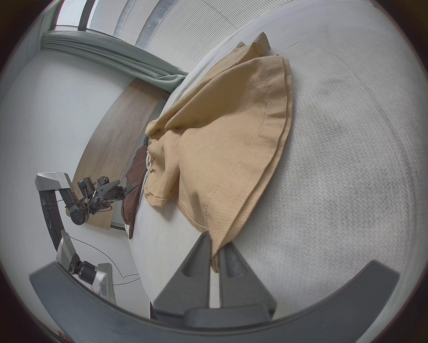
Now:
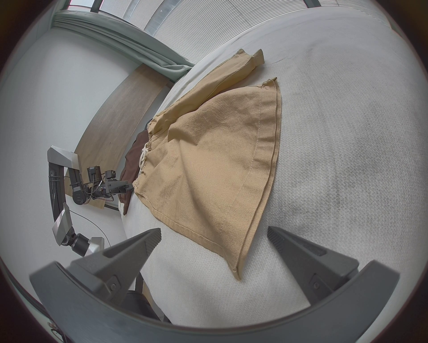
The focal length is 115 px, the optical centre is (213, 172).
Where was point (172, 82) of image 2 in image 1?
[168, 93]
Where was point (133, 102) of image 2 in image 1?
[130, 118]
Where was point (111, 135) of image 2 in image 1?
[111, 153]
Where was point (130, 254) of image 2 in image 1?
on the gripper
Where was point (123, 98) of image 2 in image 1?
[120, 115]
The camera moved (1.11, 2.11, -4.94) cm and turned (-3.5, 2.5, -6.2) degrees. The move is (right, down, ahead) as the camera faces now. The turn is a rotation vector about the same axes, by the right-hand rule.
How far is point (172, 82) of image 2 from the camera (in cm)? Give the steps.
Same point in image 1: (168, 93)
Lens distortion: too large to triangulate
Depth: about 111.7 cm
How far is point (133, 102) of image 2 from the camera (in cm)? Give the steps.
Same point in image 1: (130, 118)
Lens distortion: too large to triangulate
Depth: about 84.9 cm
